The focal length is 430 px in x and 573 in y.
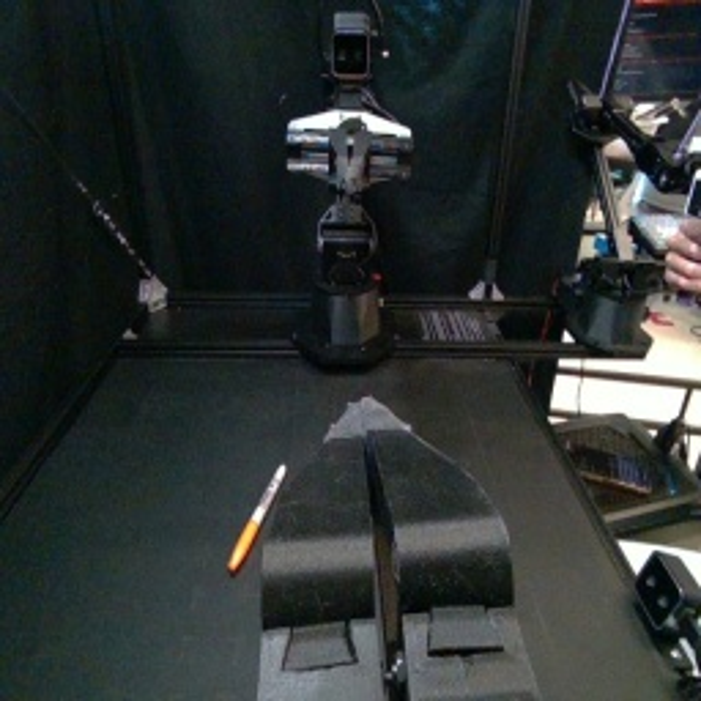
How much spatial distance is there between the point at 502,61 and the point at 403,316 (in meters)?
0.427

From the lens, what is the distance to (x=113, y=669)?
39.8 centimetres

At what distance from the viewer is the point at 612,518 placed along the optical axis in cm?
77.1

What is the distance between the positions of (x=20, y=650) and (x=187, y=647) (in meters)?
0.159

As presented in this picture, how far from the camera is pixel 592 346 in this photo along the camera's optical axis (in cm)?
84.9

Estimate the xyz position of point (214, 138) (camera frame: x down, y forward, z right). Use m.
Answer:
(-0.347, 0.910, -0.288)

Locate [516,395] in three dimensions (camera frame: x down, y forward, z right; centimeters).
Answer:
(5.1, 72.9, 28.3)

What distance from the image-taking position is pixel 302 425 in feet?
2.159

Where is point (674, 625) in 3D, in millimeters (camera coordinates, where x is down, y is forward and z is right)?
(197, 413, 316)

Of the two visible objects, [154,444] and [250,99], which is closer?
[154,444]

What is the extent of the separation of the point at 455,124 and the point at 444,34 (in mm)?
130

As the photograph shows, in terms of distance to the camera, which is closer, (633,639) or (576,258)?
(633,639)

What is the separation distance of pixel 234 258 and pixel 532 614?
812 mm

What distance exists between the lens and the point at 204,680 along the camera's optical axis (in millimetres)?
394

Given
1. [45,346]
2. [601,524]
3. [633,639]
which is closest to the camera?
[633,639]

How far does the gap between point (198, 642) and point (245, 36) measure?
0.810 meters

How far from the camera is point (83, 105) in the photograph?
74.6cm

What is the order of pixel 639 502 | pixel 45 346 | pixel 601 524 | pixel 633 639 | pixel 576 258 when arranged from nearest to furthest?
pixel 633 639 < pixel 601 524 < pixel 45 346 < pixel 639 502 < pixel 576 258

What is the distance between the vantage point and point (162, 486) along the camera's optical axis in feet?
1.850

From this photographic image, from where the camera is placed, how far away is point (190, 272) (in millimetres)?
1009

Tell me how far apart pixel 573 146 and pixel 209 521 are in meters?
0.891

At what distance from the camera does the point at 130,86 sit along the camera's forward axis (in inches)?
33.50
